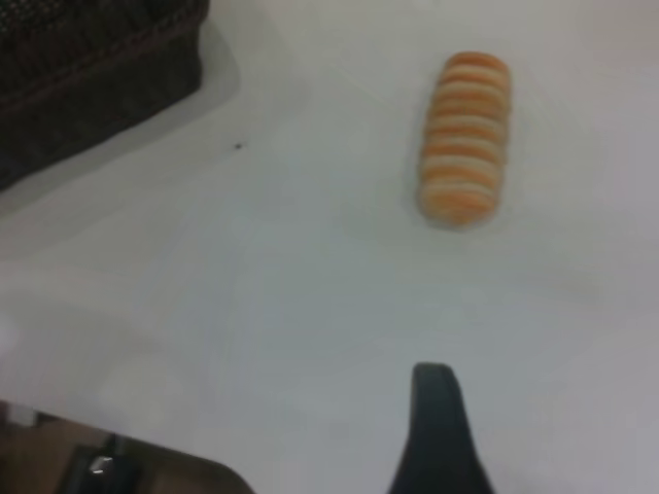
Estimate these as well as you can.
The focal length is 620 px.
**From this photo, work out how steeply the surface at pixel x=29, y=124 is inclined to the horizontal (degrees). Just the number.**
82

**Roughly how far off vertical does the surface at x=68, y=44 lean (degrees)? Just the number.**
75

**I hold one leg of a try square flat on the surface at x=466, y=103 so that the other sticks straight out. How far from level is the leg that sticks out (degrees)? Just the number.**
81

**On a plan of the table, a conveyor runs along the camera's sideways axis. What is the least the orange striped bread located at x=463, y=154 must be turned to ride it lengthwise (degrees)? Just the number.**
81

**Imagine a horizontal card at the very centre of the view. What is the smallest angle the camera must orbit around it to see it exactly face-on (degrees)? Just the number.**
24

